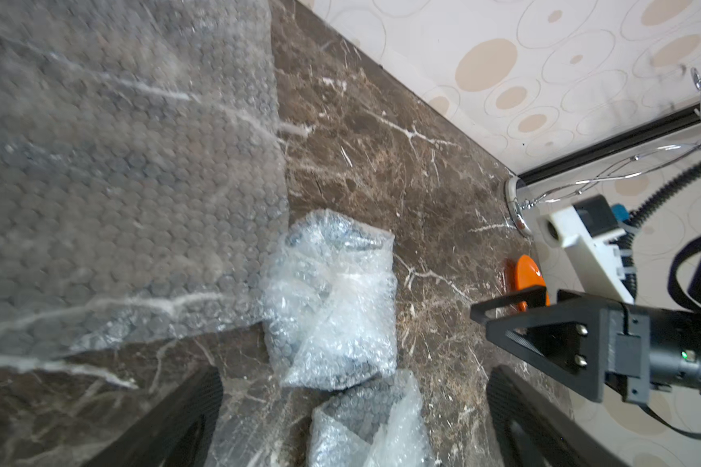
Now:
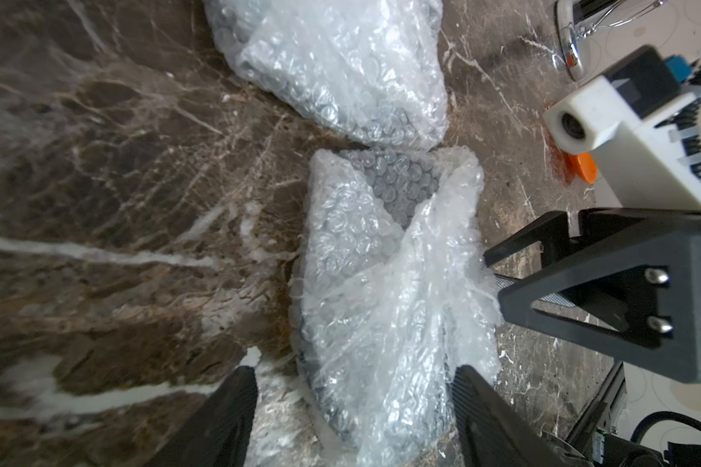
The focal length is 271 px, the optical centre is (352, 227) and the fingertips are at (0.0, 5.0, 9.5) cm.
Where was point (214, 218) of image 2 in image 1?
[258, 457]
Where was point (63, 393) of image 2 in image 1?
out of view
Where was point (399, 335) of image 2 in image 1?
out of view
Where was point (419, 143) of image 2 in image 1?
[380, 374]
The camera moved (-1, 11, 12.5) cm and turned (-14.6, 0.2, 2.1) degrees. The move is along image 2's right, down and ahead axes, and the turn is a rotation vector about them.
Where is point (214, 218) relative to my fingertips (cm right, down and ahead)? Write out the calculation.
In image 1: (258, 457)
Lens distortion: small, but non-square pixels can throw off triangulation
Depth ≈ 10.8 cm
Right of the camera = (x − centre x) × depth / focal length = (214 − 352) × 10.8 / 271 = -5.5 cm
Down from the camera = (y − centre y) × depth / focal length = (218 − 227) × 10.8 / 271 = -0.4 cm
From the fingertips = (right, down, depth) − fingertips = (-5.5, -0.4, 10.8) − (0.0, 5.0, 9.5) = (-5.5, -5.4, 1.3) cm
Would the fingertips close on that exact spot? no
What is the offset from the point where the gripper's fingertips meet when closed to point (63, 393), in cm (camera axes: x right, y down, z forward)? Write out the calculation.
In image 1: out of view, so can't triangulate
Depth ≈ 7.9 cm
Right of the camera ≈ -8.5 cm
Down from the camera ≈ 4.5 cm
From the fingertips = (right, down, depth) − fingertips = (-8.5, 4.5, 7.9) − (0.0, 5.0, 9.5) = (-8.5, -0.5, -1.6) cm
Would the fingertips close on that exact spot? no
